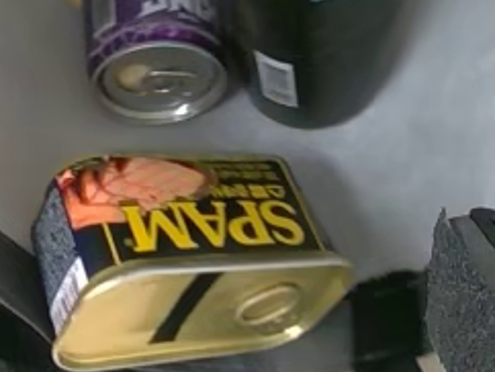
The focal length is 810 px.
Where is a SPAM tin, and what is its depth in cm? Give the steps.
Pixel: (176, 258)
Edges: (42, 269), (323, 238)
Apparent size = sqrt((323 - 42)^2 + (269 - 238)^2) = 283 px
Actual size: about 9.1 cm
Depth = focal length * actual size / apparent size = 810 * 9.1 / 283 = 26.0 cm
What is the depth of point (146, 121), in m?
0.340
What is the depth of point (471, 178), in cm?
30.3
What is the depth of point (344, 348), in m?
0.290
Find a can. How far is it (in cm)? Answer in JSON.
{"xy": [158, 72], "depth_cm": 31.8}
